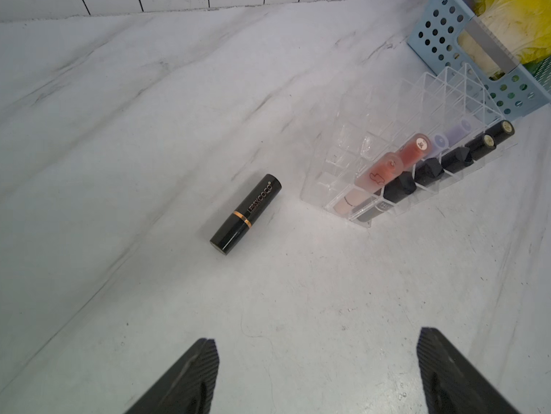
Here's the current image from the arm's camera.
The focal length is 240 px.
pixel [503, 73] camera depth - 282 millimeters
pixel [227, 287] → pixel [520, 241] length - 382 millimeters
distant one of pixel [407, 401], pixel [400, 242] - Pixel [400, 242]
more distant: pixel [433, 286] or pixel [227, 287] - Pixel [433, 286]
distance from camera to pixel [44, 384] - 176 millimeters
